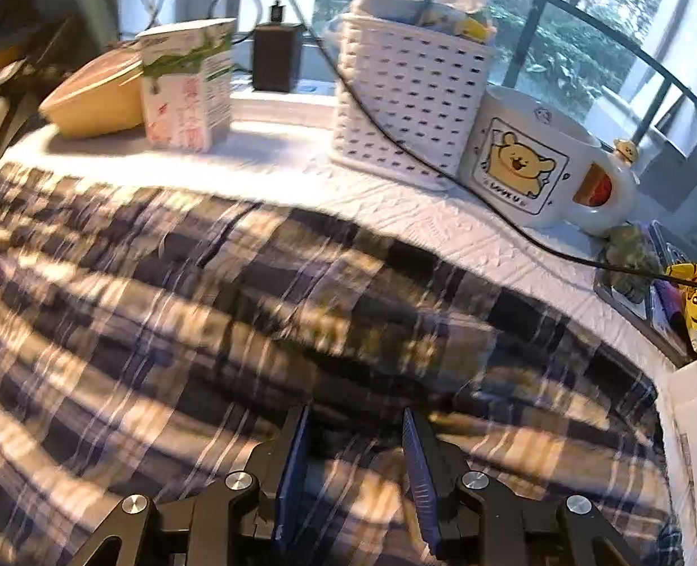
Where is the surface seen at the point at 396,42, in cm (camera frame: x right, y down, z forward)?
(2.7, -14.5, 17.0)

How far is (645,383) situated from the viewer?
101 millimetres

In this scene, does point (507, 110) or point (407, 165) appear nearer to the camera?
point (507, 110)

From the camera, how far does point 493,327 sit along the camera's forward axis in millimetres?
123

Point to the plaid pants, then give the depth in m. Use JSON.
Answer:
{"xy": [260, 303], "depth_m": 0.121}

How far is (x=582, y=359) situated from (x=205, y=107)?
275mm

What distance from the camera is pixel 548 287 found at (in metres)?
0.191

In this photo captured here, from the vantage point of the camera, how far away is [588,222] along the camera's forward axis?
0.744ft

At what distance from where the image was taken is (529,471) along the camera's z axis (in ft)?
0.304

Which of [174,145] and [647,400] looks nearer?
[647,400]

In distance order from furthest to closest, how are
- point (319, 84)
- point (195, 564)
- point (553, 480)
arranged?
point (319, 84) → point (553, 480) → point (195, 564)

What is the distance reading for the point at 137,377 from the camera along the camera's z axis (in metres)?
0.111

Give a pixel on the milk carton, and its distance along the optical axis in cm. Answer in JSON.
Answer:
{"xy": [189, 86], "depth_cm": 20.3}

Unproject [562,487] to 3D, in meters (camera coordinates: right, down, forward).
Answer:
(0.074, 0.068, 0.087)

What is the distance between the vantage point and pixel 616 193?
204 mm

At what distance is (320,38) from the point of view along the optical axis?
210mm

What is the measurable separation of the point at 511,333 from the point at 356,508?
3.38 inches

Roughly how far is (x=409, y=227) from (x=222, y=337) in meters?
0.133

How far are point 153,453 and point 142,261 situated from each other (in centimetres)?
8.3
